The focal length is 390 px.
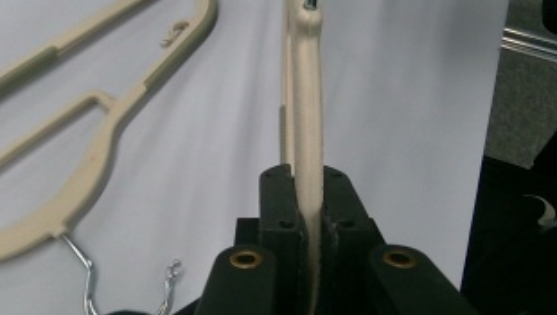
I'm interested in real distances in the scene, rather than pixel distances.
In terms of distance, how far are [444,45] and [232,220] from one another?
0.210 meters

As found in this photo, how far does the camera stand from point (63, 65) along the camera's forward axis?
0.939 ft

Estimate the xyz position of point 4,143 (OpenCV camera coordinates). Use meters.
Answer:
(-0.185, -0.010, 0.254)

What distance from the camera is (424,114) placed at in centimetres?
27.6

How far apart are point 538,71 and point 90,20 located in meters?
1.171

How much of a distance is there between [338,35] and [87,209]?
22.1 centimetres

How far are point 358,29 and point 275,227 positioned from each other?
0.266 meters

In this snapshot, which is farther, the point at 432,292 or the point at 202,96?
the point at 202,96

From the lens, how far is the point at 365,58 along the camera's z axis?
0.299 metres

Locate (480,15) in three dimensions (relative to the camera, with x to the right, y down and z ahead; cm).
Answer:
(16.1, -11.3, 32.2)

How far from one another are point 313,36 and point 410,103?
212 millimetres

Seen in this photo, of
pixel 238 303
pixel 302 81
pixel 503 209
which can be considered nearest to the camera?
pixel 238 303

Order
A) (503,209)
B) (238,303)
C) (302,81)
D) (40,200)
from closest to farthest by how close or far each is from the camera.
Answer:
(238,303) → (302,81) → (40,200) → (503,209)

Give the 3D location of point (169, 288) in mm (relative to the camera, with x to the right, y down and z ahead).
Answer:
(-61, 74, 214)

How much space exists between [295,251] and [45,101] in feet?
0.860

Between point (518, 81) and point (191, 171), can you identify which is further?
point (518, 81)

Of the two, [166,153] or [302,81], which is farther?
[166,153]

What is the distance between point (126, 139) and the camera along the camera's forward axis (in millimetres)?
259

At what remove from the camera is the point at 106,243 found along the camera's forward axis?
8.86 inches

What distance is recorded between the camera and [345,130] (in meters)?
0.268

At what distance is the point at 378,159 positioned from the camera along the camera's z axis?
0.258m

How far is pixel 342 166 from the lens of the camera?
10.04 inches

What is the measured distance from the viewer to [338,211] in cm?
8.6
